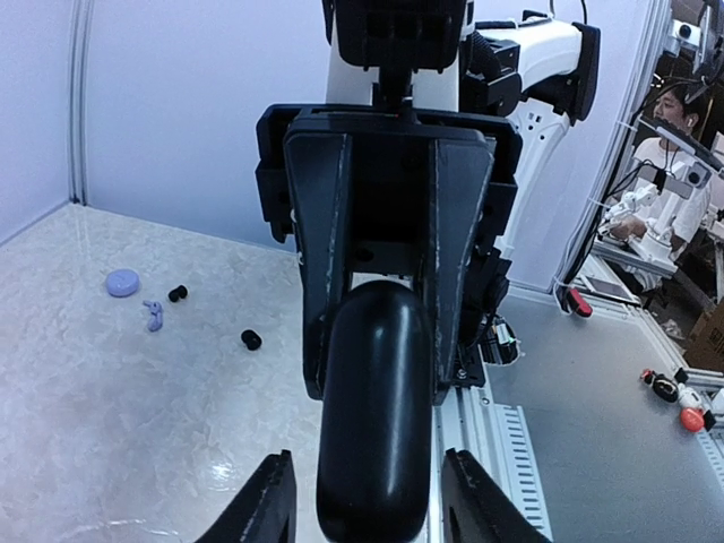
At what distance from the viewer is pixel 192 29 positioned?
558mm

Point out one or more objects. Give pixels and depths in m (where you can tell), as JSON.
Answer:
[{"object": "lavender case", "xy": [122, 282], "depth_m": 0.475}, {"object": "person", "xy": [679, 113]}, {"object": "black oval charging case", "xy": [379, 430], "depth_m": 0.078}, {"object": "lavender earbud", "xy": [153, 315], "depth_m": 0.457}, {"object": "slotted metal rail", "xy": [509, 453], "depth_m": 0.389}]

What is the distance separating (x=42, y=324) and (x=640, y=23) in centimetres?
101.5

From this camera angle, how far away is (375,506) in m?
0.07

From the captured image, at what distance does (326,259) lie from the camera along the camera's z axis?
0.10 meters

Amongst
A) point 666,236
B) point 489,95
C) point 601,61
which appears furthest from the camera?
point 666,236

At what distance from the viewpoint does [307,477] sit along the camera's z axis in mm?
326

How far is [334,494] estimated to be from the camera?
2.89 inches

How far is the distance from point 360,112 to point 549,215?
63.6 centimetres

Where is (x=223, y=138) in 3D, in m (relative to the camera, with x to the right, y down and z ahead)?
(-0.247, -0.236, 0.652)

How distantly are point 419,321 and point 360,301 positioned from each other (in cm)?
1.4

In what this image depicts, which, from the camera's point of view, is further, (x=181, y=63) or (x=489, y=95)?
(x=181, y=63)

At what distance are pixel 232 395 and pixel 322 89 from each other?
48.0 centimetres

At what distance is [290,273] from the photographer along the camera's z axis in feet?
2.01

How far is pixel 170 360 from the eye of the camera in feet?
1.33

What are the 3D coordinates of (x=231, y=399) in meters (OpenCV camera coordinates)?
(-0.136, 0.131, 0.383)

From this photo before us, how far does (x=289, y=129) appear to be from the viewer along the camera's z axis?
0.421ft

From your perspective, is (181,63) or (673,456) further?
(181,63)
